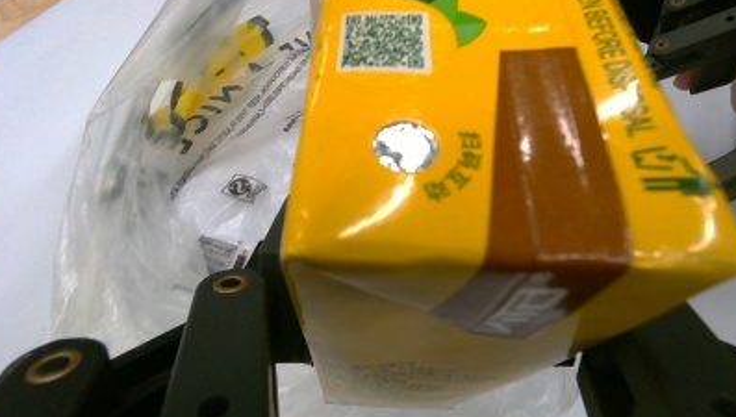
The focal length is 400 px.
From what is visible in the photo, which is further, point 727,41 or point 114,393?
point 727,41

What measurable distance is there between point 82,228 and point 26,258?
1.05 inches

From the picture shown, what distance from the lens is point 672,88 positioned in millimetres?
308

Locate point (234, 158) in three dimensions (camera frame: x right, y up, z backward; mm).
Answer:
(-76, 28, -229)

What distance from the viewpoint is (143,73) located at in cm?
20.2

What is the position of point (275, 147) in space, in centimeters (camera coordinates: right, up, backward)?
(-5.5, 3.6, -23.7)

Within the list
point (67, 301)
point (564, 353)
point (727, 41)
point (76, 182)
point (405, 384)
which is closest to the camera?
point (564, 353)

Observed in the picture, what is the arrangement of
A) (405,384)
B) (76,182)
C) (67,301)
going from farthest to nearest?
(76,182), (67,301), (405,384)

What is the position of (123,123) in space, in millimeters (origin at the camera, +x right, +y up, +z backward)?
(-116, 41, -190)

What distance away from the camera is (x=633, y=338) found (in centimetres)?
6.2

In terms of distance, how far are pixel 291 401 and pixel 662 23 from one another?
234mm

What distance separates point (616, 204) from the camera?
46 mm

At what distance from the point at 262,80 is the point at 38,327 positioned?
0.159 metres

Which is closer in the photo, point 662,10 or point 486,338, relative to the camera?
point 486,338

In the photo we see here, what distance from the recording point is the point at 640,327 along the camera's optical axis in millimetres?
64

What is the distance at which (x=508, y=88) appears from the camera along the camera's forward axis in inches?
2.09

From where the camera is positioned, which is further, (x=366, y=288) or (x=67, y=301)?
(x=67, y=301)

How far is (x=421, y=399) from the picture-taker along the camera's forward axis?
104 millimetres

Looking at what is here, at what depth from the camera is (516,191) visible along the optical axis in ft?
0.153

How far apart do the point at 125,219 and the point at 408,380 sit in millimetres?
165

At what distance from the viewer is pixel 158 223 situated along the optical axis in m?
0.205

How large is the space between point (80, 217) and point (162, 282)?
0.193ft

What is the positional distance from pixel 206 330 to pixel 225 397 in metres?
0.015
